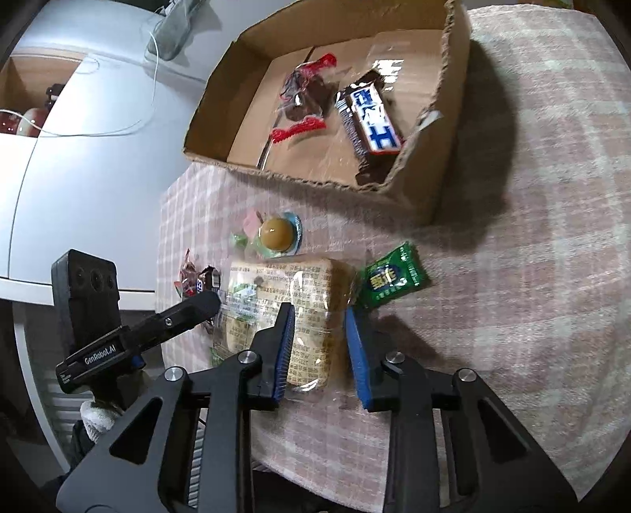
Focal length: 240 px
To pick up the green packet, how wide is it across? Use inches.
0.9
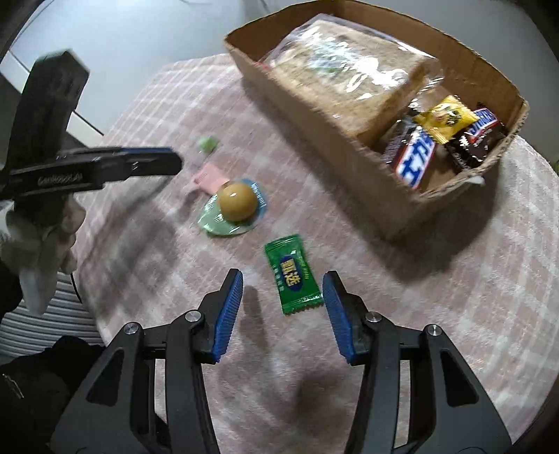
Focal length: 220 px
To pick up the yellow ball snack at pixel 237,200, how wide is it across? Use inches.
1.0
